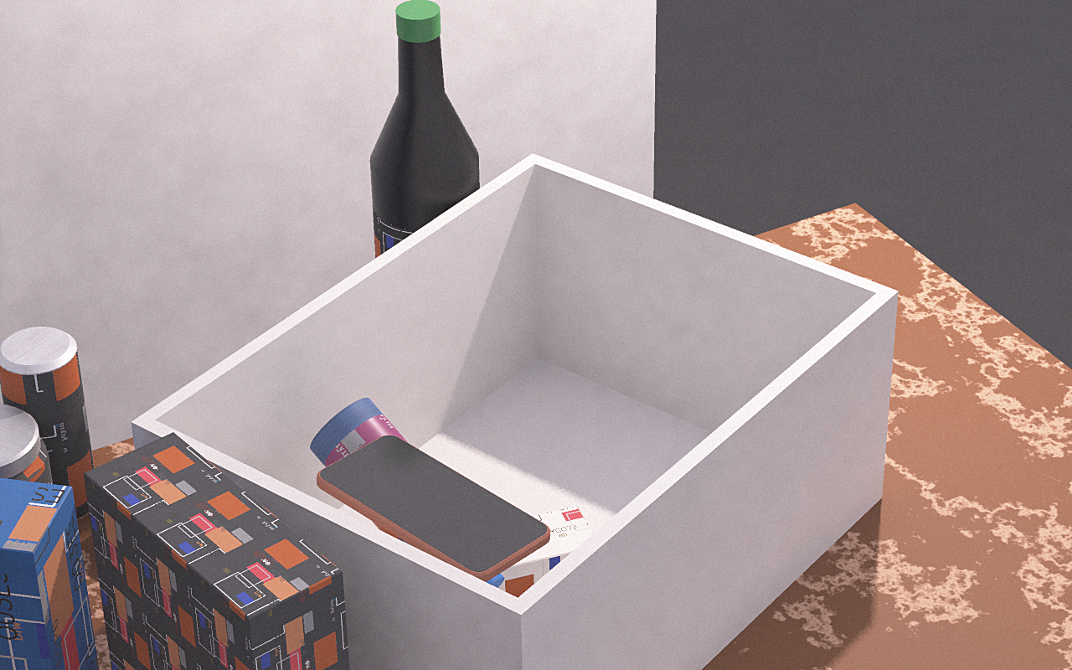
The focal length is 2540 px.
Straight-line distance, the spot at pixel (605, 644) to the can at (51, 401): 1.4 ft.
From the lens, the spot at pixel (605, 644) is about 4.9 ft away.
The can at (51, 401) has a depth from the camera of 5.5 ft.
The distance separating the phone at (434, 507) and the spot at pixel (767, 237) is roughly 1.9 ft.
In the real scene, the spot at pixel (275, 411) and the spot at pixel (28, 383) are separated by 0.5 ft, point to point.
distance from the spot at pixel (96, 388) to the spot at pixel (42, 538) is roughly 2.3 ft
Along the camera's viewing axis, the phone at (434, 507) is 5.1 ft out.
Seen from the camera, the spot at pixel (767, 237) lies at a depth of 6.6 ft.
